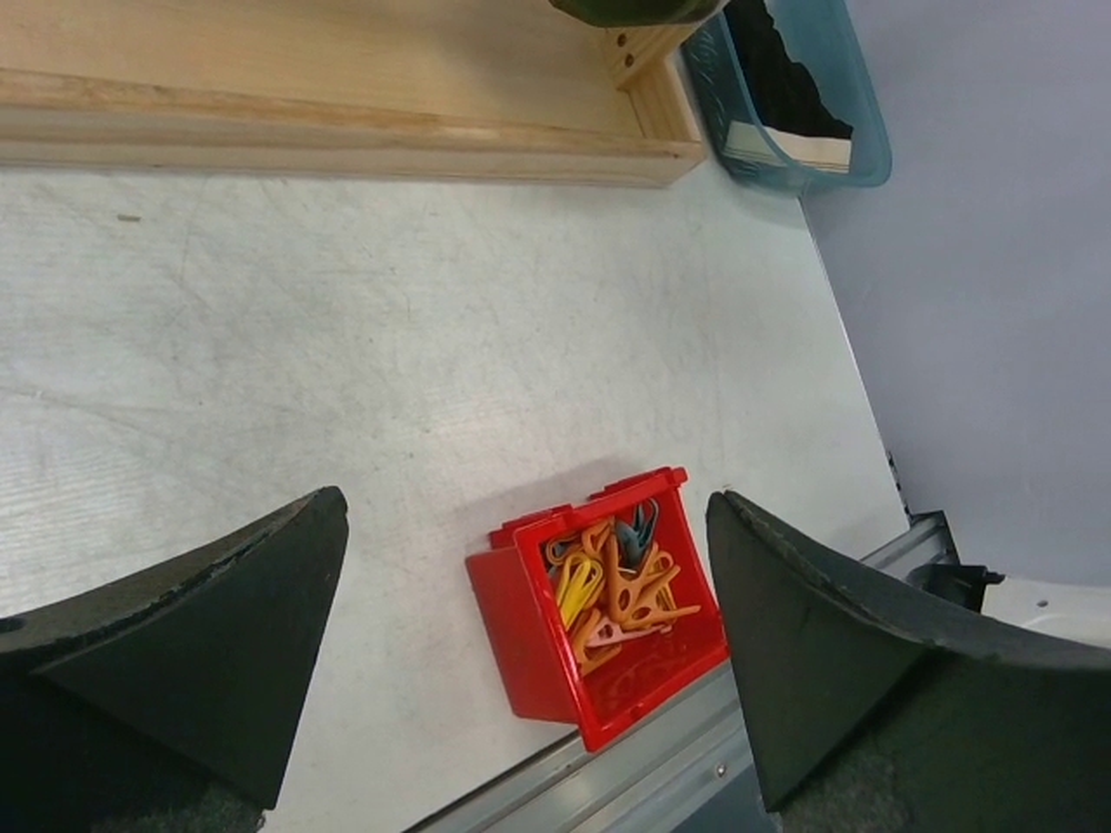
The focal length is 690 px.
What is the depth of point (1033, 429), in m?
0.728
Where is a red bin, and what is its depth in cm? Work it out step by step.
Position in the image: (603, 701)
Edge pixels: (572, 507), (639, 717)
Span in the image = sqrt((639 - 572)**2 + (717 - 507)**2) = 220 px
Actual span ~ 11.8 cm
Depth = focal length * actual span / span in the image = 690 * 11.8 / 220 = 37.0 cm
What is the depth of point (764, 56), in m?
0.705
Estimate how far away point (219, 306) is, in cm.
36.6
